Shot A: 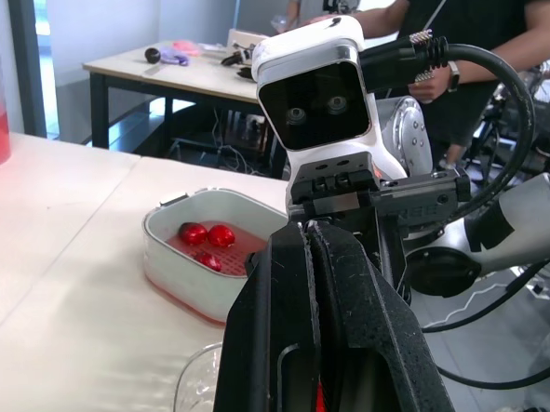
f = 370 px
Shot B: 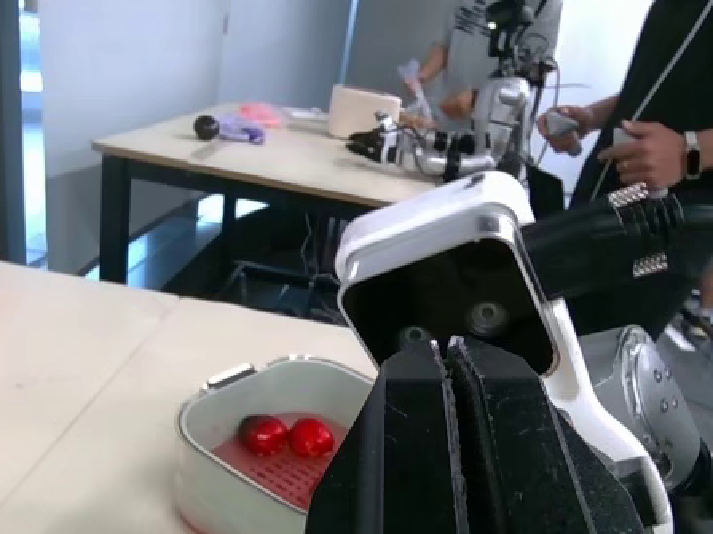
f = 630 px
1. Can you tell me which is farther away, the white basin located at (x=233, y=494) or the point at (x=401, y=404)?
the white basin located at (x=233, y=494)
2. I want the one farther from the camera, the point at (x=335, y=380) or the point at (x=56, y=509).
the point at (x=335, y=380)
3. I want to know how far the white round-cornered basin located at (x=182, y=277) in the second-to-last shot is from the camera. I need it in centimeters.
around 34.8 cm
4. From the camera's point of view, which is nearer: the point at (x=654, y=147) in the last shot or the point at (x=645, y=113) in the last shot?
the point at (x=654, y=147) in the last shot
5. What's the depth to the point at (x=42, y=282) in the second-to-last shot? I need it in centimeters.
around 37.1 cm
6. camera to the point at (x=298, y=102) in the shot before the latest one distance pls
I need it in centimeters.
around 14.9 cm
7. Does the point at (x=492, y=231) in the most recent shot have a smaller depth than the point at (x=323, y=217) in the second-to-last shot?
yep
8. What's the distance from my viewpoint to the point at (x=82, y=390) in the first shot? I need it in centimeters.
around 28.3 cm
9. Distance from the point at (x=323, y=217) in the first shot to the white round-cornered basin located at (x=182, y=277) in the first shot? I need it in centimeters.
around 22.9 cm
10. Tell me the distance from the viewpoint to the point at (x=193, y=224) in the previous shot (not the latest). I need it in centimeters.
around 43.5 cm
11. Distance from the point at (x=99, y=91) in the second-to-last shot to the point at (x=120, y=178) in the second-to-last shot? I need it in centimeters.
around 74.7 cm
